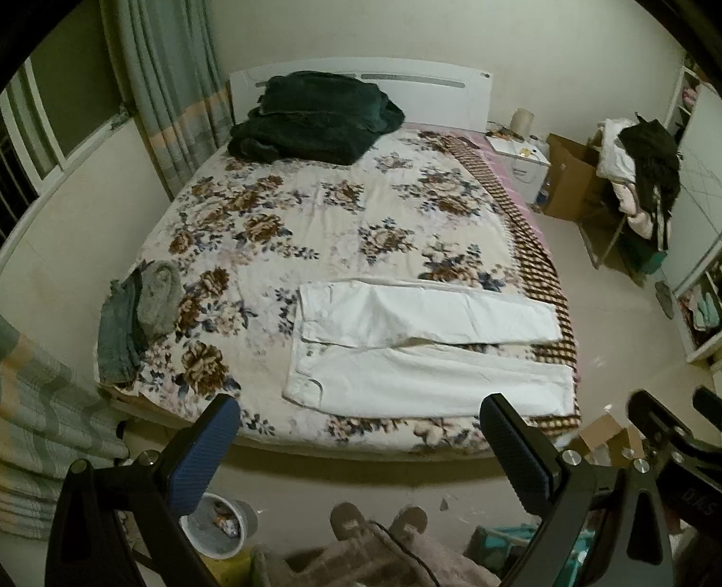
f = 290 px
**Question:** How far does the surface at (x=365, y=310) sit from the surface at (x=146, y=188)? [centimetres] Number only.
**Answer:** 142.8

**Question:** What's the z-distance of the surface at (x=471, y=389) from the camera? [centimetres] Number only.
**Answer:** 71.4

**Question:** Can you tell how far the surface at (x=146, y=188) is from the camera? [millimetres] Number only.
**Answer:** 1229

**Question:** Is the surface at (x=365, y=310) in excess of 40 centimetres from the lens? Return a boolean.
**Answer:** true

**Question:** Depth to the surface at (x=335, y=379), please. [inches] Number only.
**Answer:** 29.0

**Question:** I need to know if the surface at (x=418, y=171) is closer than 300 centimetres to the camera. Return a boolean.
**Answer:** true

